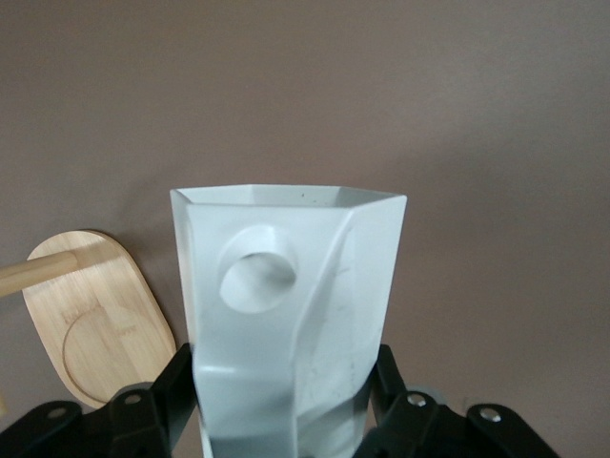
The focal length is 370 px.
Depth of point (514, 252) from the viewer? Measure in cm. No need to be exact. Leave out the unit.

43

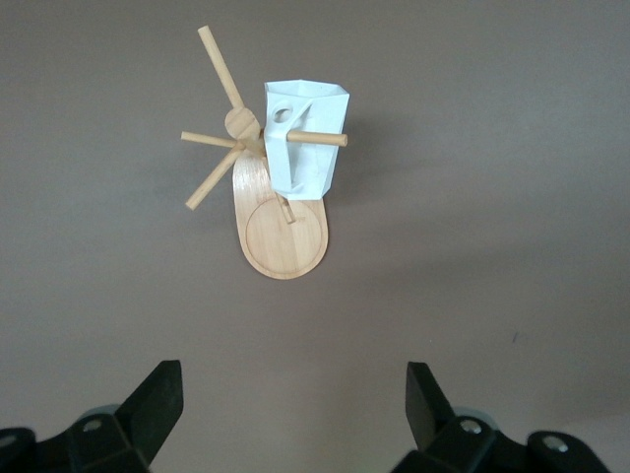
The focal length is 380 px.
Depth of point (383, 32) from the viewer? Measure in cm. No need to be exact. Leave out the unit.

58

